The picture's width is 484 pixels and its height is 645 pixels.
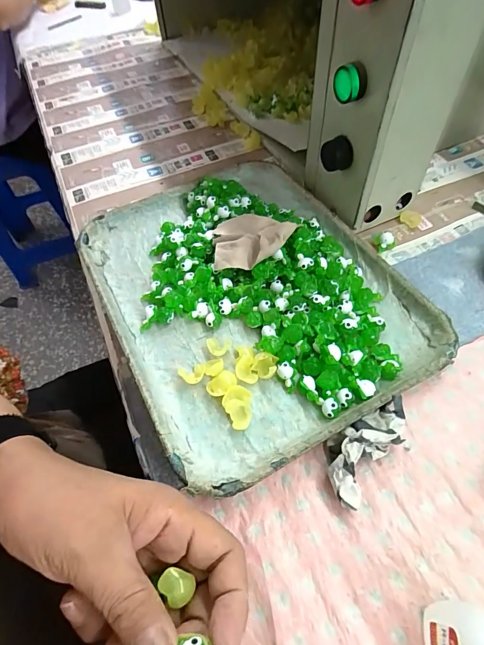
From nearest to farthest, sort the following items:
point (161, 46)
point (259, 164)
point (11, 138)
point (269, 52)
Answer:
point (259, 164) < point (269, 52) < point (161, 46) < point (11, 138)

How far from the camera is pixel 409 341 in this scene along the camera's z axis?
1.084 ft

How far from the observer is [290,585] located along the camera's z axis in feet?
0.781

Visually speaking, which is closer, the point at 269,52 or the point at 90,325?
the point at 269,52

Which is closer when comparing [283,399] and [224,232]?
[283,399]

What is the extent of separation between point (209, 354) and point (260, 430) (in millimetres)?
83

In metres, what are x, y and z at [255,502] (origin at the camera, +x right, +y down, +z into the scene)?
(0.010, 0.131, 0.266)

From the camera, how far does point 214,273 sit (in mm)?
378

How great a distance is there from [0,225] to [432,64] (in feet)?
4.819

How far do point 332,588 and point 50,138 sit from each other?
2.297 feet

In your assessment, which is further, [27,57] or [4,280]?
[4,280]

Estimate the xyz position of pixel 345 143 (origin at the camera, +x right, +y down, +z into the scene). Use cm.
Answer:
(10.2, -17.6, 36.0)

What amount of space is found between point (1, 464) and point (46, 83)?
0.821 m

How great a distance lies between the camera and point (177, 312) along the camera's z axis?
359 millimetres

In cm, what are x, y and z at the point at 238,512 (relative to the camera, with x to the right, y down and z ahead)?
(-0.2, 13.6, 26.2)

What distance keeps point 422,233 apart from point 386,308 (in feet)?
0.428

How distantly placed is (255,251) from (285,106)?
0.352 meters

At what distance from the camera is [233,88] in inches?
24.17

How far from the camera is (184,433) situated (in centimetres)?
29.0

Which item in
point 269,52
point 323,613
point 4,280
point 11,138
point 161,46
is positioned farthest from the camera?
point 4,280

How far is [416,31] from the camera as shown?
0.263 metres

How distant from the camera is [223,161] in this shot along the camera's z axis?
1.741ft

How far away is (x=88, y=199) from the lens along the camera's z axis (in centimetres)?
49.7
